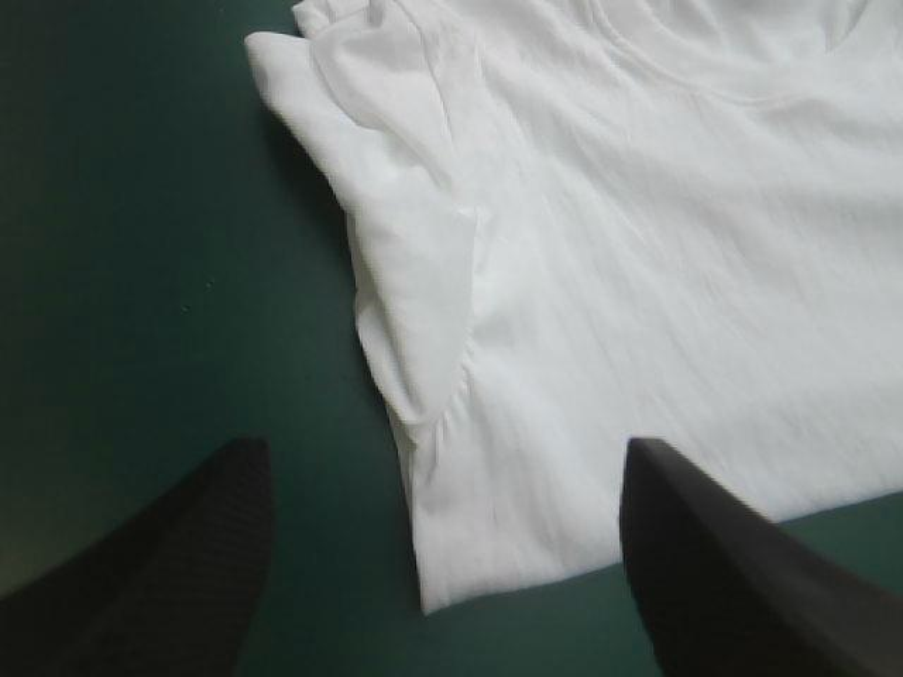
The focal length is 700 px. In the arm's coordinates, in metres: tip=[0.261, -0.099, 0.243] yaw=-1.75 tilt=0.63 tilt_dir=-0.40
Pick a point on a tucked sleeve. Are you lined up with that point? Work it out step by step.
Tucked sleeve: at (409, 268)
Where the gripper would land if it went straight down: (389, 485)
Gap right in the image ≈ 0.008 m
Gap up in the image ≈ 0.088 m
Image right, in the arm's axes = (cos(yaw), sin(yaw)) = (cos(-1.75), sin(-1.75)) = (-0.178, -0.984)
Image up, in the arm's axes = (-sin(yaw), cos(yaw)) = (0.984, -0.178)
Move = gap right * image right + gap up * image up = 0.008 * (-0.178, -0.984) + 0.088 * (0.984, -0.178) = (0.085, -0.024) m
Target = tip + move = (0.261, -0.099) + (0.085, -0.024) = (0.346, -0.123) m
Distance to move = sqrt(0.085^2 + (-0.024)^2) = 0.088 m
Lined up (within 0.02 m)? 0.088 >= 0.02, so no
